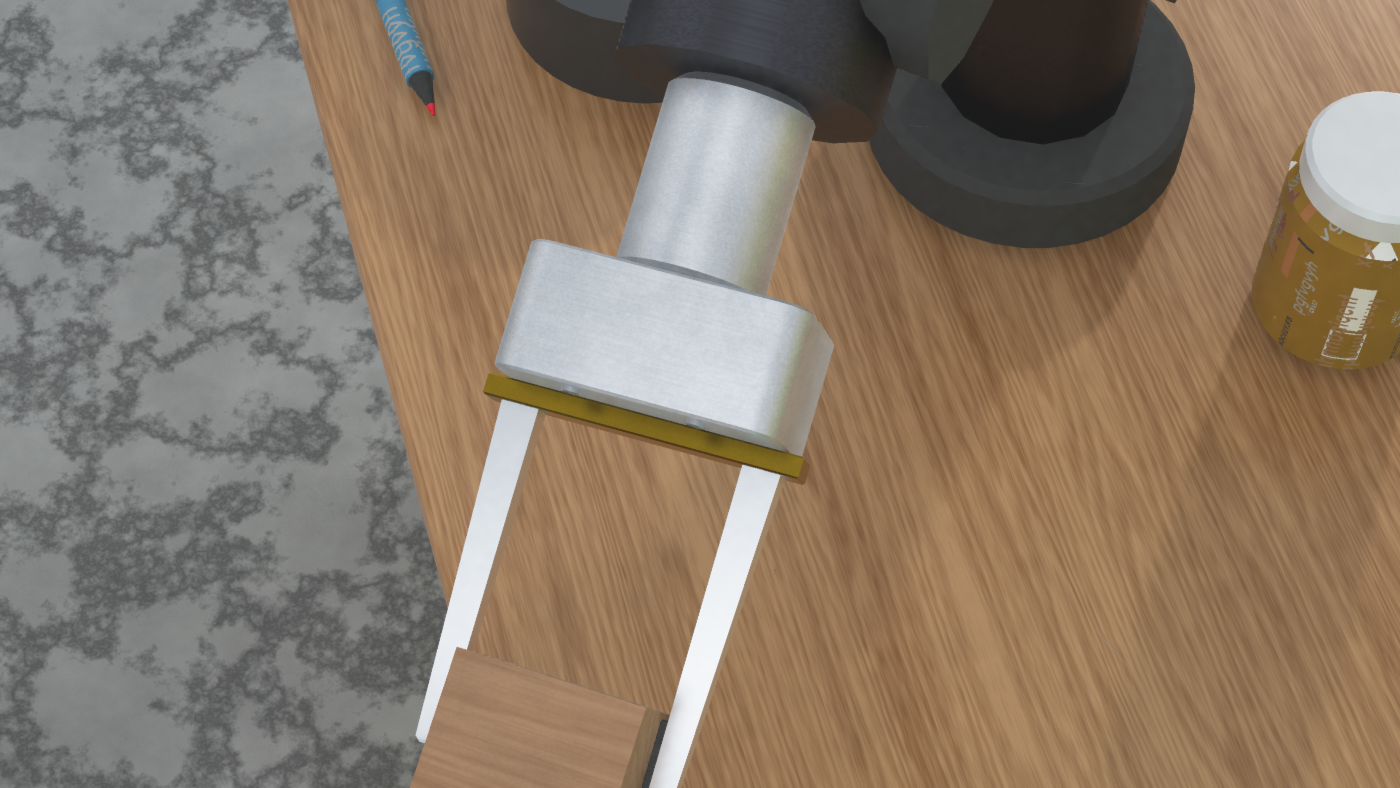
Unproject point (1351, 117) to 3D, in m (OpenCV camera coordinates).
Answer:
(0.230, -0.098, 0.945)

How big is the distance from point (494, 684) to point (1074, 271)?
420mm

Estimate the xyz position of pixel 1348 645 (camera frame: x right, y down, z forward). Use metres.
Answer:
(0.228, 0.088, 0.939)

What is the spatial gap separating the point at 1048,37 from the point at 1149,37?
0.312 feet

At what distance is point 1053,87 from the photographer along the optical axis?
0.985m

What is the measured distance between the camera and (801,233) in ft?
3.387

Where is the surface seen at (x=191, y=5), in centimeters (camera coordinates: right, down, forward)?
(-36.9, -28.2, 193.9)

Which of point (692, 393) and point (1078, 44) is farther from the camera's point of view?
point (1078, 44)

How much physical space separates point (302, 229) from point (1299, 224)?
3.309 feet

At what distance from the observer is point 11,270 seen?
1.810 metres

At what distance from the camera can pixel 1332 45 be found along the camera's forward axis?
108.7cm

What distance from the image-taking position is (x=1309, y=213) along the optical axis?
37.17 inches

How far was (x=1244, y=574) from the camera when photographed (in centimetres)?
95.3

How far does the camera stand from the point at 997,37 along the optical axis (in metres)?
0.973

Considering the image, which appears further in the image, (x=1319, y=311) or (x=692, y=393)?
(x=1319, y=311)

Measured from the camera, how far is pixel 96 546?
1.695 metres

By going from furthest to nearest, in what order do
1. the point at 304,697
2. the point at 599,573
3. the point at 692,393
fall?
the point at 304,697, the point at 599,573, the point at 692,393

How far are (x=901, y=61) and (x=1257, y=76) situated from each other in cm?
41.3

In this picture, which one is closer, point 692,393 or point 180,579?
point 692,393

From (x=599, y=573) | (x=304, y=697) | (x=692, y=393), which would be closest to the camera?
(x=692, y=393)

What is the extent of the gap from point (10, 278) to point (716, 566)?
1218 mm

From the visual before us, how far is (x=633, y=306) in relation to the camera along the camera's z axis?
68.0 cm

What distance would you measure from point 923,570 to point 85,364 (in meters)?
0.954
